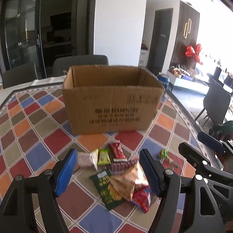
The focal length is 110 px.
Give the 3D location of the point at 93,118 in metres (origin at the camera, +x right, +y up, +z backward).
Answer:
(-0.054, -0.004, -0.261)

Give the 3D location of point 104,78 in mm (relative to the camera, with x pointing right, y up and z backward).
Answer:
(-38, 122, -341)

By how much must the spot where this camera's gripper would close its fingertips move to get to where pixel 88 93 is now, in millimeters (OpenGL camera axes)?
(-46, 87, -81)

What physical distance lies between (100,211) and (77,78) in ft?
1.20

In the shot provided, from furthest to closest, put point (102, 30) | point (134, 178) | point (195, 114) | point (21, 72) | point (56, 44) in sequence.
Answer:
point (56, 44) → point (195, 114) → point (102, 30) → point (21, 72) → point (134, 178)

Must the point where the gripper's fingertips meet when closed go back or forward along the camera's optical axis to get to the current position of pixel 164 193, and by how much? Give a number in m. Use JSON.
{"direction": "back", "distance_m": 0.071}

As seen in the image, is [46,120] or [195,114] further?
[195,114]

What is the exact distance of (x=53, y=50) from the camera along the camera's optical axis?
7.956ft

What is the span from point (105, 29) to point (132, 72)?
1.10 metres

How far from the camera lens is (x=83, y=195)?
0.18 m

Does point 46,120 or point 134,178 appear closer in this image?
point 134,178

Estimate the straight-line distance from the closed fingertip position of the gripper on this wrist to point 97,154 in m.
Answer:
0.13

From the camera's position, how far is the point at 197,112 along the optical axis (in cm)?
182.0

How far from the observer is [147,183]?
19.4 centimetres

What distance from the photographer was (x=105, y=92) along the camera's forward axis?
0.706ft

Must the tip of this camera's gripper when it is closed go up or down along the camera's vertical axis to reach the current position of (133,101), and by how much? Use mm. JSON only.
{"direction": "up", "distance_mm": 76}

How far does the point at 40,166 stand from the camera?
20.8 cm

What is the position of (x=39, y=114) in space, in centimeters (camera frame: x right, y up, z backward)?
(-28.6, 0.9, -33.9)

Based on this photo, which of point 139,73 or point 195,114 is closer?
point 139,73

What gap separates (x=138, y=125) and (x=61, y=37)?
3574 mm

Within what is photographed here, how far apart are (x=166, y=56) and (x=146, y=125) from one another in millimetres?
2682

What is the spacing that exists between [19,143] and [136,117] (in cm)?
36.3

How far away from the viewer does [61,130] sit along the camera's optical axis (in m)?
0.30

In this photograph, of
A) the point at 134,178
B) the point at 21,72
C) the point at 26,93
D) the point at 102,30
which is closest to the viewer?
the point at 134,178

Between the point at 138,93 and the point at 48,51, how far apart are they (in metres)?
3.52

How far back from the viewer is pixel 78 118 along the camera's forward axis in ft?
0.82

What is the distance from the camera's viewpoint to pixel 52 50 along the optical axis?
7.892 feet
